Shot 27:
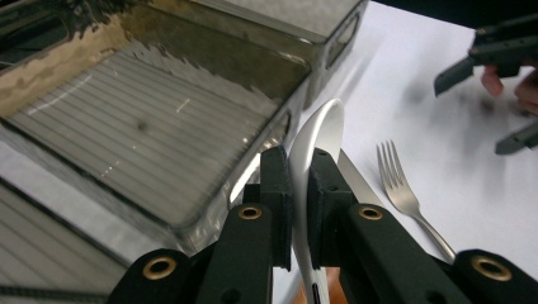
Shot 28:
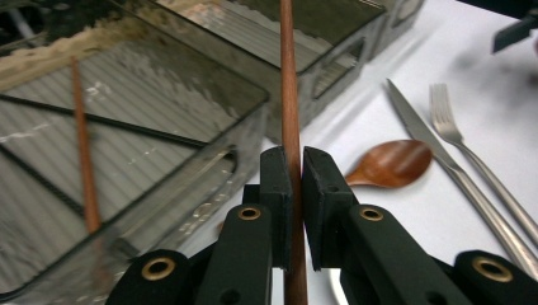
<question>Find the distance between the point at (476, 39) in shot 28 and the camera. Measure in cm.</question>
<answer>about 39.3 centimetres</answer>
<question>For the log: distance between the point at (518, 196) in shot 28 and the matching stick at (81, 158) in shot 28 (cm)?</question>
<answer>about 36.2 centimetres</answer>
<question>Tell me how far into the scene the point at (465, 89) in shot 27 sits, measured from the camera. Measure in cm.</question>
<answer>about 32.6 centimetres</answer>
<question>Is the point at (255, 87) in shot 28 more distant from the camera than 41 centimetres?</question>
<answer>nope</answer>
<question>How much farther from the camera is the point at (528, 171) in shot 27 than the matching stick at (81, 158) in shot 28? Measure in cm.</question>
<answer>4.1 centimetres</answer>
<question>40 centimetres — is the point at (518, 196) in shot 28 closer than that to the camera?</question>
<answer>yep</answer>
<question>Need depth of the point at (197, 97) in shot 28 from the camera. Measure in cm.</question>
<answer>about 23.4 centimetres</answer>
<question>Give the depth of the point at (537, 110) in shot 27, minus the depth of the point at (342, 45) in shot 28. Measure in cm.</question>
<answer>4.7 centimetres</answer>
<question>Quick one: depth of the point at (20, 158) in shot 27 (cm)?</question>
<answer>about 23.0 centimetres</answer>
